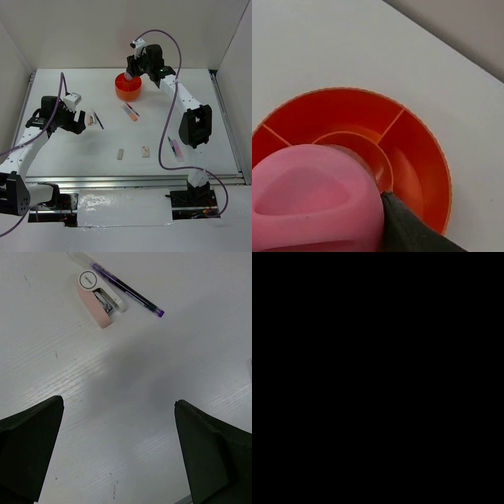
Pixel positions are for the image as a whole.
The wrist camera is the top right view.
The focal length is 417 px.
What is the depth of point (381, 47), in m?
0.424
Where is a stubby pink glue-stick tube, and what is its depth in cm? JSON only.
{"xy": [308, 224], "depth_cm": 11.2}
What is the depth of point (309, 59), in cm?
41.9
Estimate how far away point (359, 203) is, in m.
0.115
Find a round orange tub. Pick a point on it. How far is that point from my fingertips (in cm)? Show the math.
Where the fingertips would meet: at (313, 198), depth ≈ 14.9 cm
Round orange tub: at (418, 162), depth ≈ 32.5 cm
Forward = object depth - fingertip depth = 32.5 - 14.9 = 17.6 cm
Right of the fingertips ≈ 7.5 cm
Down from the fingertips ≈ -0.6 cm
Distance = √(forward² + right² + down²) = √(17.6² + 7.5² + (-0.6)²) = 19.1 cm
